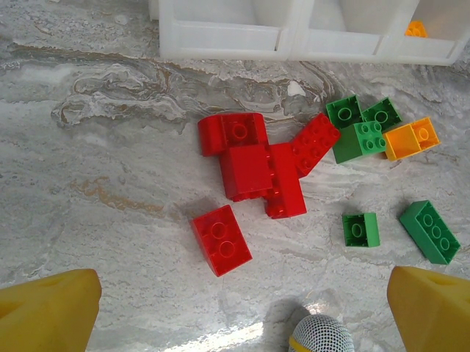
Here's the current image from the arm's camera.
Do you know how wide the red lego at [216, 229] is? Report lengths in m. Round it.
0.03 m
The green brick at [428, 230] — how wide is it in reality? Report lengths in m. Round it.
0.04 m
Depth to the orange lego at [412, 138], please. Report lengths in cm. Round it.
29 cm
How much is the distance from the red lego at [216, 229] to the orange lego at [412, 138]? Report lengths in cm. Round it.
22 cm
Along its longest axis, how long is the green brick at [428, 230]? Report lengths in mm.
69 mm
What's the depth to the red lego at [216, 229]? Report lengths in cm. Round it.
23 cm
